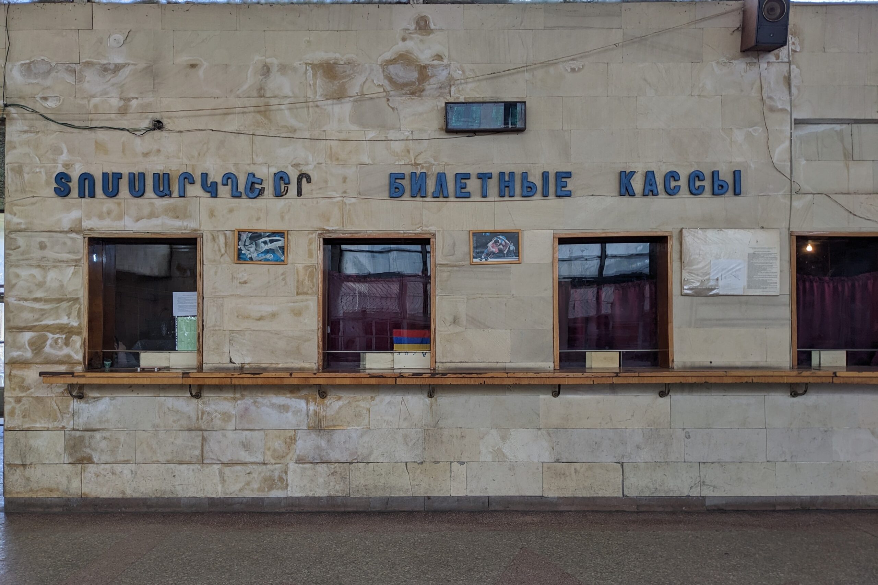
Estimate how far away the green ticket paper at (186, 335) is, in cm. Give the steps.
Endpoints: (186, 316), (186, 351)
True span ≈ 39.5 cm
Span in pixels = 351 - 316 = 35 px
Focal length ≈ 560 px
Distance from the camera = focal length * true span / span in pixels = 560 * 39.5 / 35 = 632.0 cm
